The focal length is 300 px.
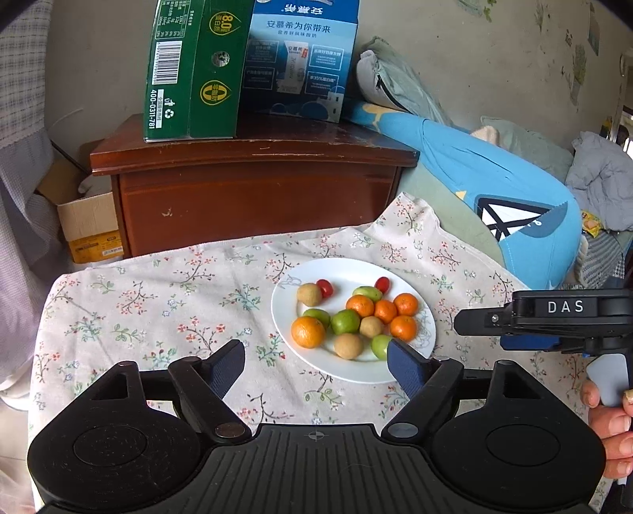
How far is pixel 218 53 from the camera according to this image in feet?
0.818

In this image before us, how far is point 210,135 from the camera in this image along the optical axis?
30.7cm

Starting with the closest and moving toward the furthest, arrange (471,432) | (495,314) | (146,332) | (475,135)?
(471,432), (495,314), (146,332), (475,135)

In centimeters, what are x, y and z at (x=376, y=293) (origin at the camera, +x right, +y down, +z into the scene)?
(7.2, 2.6, 36.2)

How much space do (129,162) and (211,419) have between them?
1.083 feet

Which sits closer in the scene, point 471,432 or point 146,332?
point 471,432

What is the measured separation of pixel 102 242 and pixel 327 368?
1.535 ft

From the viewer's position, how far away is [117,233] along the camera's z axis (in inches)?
17.72

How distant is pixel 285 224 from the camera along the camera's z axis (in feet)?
1.495

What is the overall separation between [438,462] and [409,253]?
0.474m

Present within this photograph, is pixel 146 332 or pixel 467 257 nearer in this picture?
pixel 146 332

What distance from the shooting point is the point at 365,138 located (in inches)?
17.92

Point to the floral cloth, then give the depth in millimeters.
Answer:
(158, 308), 313 millimeters

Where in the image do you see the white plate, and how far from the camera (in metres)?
[427,336], 0.335 metres

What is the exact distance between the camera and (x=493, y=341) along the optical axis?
0.356 m

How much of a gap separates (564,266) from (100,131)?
95.2 centimetres

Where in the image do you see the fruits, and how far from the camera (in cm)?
(362, 311), 33.3 cm

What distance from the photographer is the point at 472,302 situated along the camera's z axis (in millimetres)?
404

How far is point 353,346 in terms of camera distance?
0.294 metres

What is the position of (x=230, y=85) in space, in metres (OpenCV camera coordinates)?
(-0.099, -0.215, 0.278)
